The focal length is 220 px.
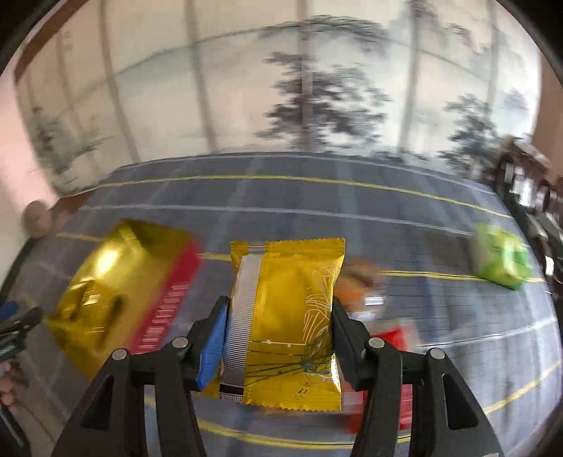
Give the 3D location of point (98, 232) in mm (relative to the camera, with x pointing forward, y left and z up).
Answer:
(360, 399, 23)

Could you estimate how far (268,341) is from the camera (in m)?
0.093

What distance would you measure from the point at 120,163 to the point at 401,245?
1.505m

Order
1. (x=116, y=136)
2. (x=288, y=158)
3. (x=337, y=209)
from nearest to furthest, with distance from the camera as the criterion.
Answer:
(x=337, y=209) → (x=288, y=158) → (x=116, y=136)

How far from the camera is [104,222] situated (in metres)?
0.382

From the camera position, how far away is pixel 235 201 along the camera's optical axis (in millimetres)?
387

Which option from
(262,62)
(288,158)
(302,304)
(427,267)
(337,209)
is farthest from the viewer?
(262,62)

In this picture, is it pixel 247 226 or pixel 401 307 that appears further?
pixel 247 226

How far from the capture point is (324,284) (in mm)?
109

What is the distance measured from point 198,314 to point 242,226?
0.156m

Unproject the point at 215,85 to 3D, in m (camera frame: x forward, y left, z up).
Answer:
(0.759, 0.278, 0.717)

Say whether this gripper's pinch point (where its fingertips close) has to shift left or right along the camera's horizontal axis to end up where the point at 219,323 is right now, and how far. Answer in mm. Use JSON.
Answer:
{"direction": "left", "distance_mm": 26}

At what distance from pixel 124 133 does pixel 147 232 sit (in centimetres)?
109.0

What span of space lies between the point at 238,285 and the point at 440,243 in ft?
1.146

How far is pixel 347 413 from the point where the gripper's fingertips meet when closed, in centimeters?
14.2

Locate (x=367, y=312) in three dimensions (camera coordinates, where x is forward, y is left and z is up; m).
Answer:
(0.215, -0.099, -0.076)

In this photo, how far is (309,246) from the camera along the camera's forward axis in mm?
126

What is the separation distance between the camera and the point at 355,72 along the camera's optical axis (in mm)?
643

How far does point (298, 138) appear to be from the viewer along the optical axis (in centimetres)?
90.8

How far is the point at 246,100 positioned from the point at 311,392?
3.359ft

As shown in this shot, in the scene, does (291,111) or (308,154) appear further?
(291,111)

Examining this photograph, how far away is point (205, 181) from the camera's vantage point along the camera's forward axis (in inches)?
17.59

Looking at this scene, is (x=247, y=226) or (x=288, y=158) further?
(x=288, y=158)

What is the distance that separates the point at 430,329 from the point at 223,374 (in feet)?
0.808

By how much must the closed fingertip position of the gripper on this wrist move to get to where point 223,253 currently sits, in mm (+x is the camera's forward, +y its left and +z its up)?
(174, 78, 21)

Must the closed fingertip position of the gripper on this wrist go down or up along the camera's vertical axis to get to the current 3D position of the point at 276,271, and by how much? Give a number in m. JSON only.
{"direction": "up", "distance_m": 0.022}

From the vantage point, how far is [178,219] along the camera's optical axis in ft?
1.197
